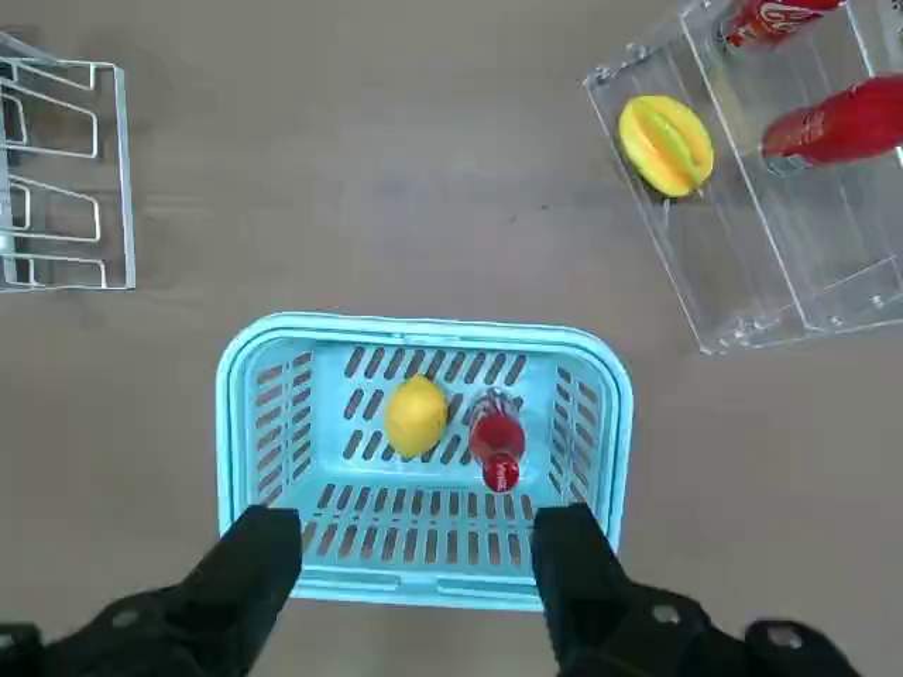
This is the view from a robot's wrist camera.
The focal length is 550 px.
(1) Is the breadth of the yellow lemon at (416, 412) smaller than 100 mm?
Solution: Yes.
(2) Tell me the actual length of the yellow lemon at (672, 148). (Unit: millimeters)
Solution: It comes to about 100 mm.
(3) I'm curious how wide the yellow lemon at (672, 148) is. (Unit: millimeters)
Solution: Probably around 68 mm.
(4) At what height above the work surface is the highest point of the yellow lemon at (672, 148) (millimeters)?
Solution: It reaches 69 mm.
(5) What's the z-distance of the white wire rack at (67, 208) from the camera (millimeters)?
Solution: The white wire rack at (67, 208) sits about 579 mm away.
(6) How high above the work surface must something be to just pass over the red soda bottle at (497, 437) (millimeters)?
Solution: It reaches 191 mm.
